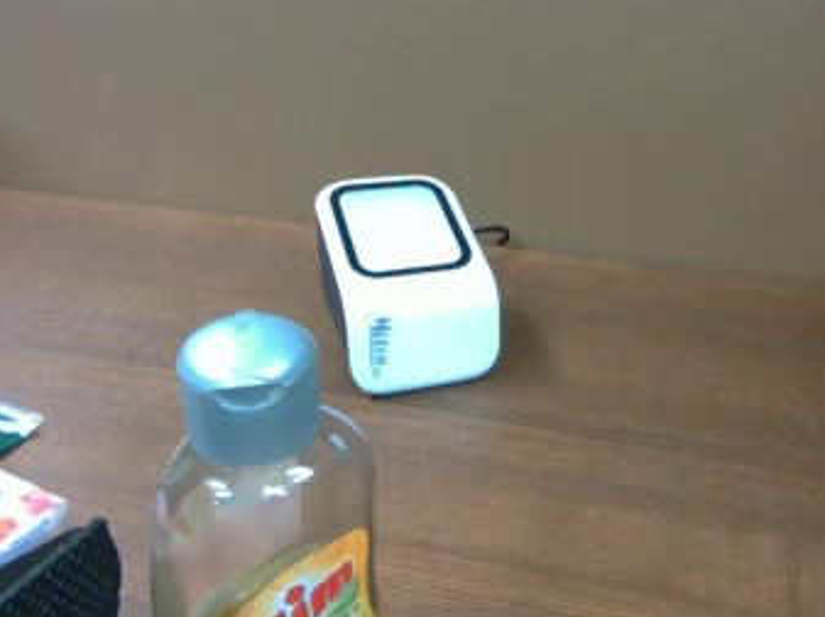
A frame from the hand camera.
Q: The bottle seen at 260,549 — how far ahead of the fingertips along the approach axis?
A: Around 0.072 meters forward.
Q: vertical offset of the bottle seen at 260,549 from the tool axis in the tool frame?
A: You'd move 0.065 meters down.
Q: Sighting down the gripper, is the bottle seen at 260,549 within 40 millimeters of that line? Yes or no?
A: No.
